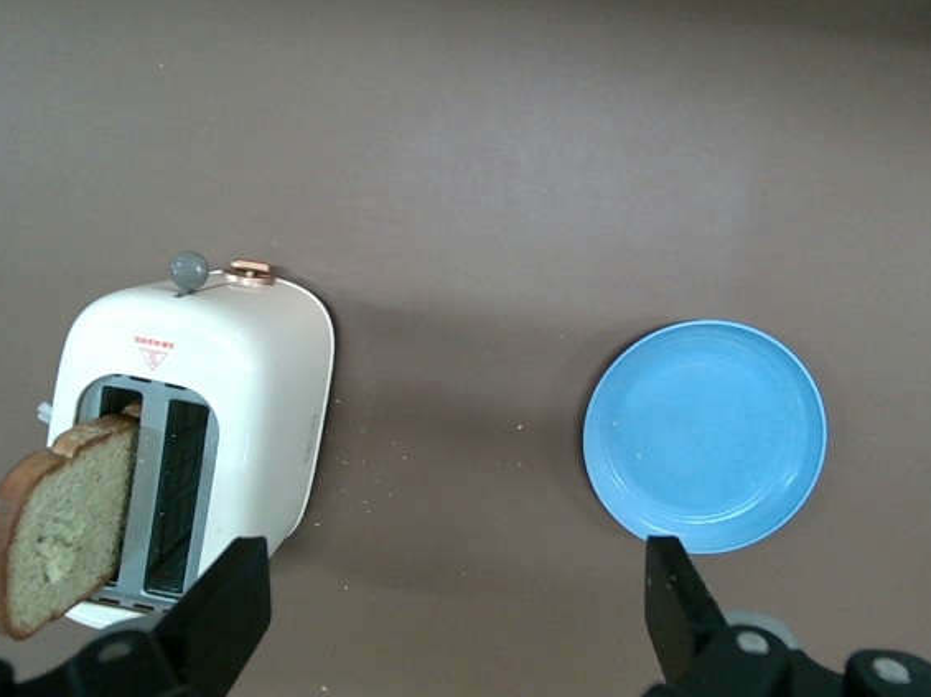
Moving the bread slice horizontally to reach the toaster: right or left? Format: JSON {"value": "right"}
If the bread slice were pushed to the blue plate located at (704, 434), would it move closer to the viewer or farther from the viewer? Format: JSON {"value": "farther"}
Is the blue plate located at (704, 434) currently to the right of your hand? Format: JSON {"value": true}
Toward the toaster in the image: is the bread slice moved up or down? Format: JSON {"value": "up"}
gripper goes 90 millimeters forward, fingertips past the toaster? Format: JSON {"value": false}
